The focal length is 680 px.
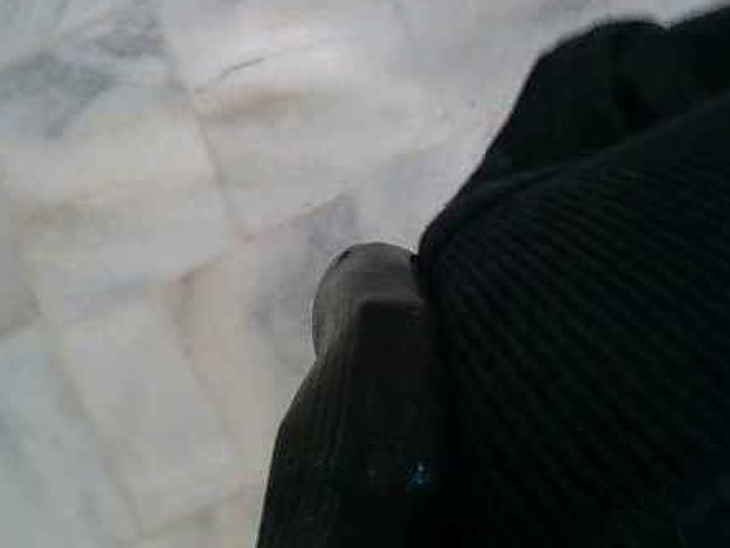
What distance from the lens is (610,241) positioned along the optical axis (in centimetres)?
6.1

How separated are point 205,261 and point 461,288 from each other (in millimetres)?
735

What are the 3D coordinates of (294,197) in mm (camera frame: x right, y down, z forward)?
(-81, -89, 767)

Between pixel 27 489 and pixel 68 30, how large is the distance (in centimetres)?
56.3

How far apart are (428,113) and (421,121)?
0.040 ft

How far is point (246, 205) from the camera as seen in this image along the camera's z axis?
2.544 ft

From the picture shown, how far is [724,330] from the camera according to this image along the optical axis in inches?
2.15

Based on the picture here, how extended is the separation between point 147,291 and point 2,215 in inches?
8.54

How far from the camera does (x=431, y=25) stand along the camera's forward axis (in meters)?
0.753

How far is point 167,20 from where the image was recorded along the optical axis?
811 millimetres

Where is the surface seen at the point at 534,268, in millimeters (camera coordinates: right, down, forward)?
(16, -1, 64)

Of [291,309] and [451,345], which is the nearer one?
[451,345]

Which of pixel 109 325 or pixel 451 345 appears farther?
pixel 109 325

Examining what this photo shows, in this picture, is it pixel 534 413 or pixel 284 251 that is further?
pixel 284 251

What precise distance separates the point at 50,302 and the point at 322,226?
1.117 feet

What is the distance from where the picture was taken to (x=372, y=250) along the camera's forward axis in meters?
0.091

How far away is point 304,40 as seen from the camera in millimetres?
778

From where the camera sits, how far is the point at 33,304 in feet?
2.649

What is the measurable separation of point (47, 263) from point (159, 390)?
0.684ft

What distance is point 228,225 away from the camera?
30.60 inches

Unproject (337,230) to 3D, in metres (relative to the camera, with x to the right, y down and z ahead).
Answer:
(-0.031, -0.051, 0.756)
